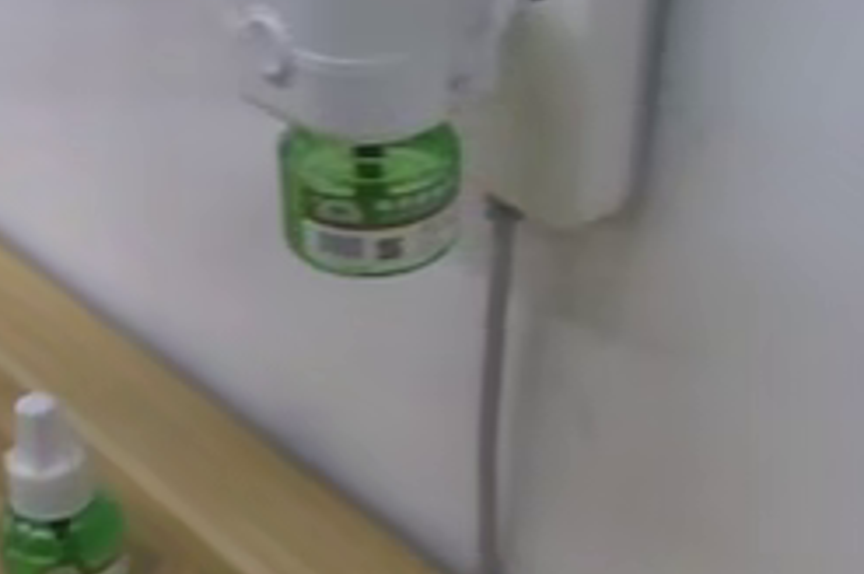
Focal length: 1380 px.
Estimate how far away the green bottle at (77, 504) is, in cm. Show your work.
Real size ≈ 3.7 cm
Endpoints: (8, 504), (117, 504)
Apparent size = 117 - 8 = 109 px
Distance from the camera = focal length × real size / apparent size = 1380 × 3.7 / 109 = 46.8 cm
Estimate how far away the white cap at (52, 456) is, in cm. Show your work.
Real size ≈ 4.2 cm
Endpoints: (52, 400), (52, 519)
Apparent size = 519 - 400 = 119 px
Distance from the camera = focal length × real size / apparent size = 1380 × 4.2 / 119 = 48.7 cm
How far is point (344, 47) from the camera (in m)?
0.30
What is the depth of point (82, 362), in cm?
62.7
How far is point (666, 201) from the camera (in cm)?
38.3
